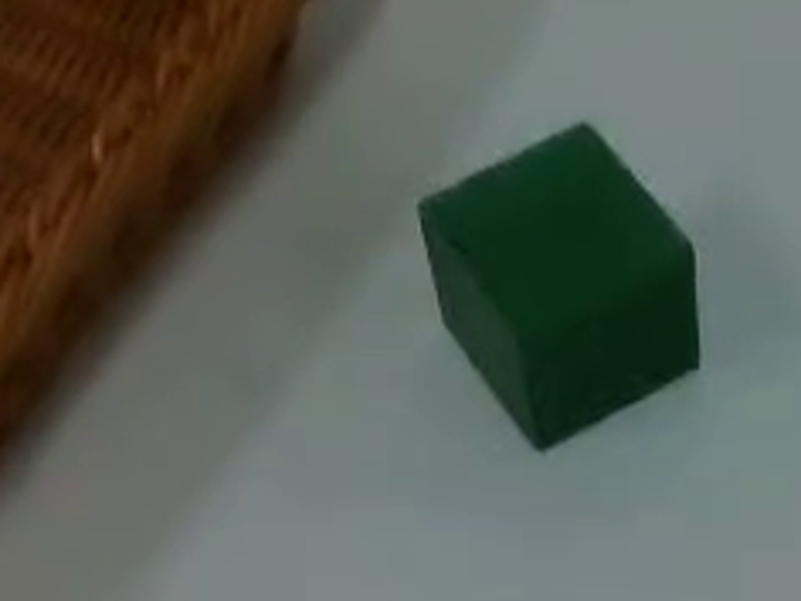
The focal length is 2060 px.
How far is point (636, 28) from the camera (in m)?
0.594
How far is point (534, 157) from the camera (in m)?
0.503
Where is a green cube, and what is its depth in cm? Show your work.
Position in the image: (561, 269)
Opposite edges: (503, 161), (629, 402)
Span in the image = √((629 - 503)² + (402 - 161)²) = 272 px
Physical span ≈ 6.6 cm
Depth = focal length · physical span / span in the image = 2060 · 6.6 / 272 = 50.0 cm
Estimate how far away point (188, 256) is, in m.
0.552
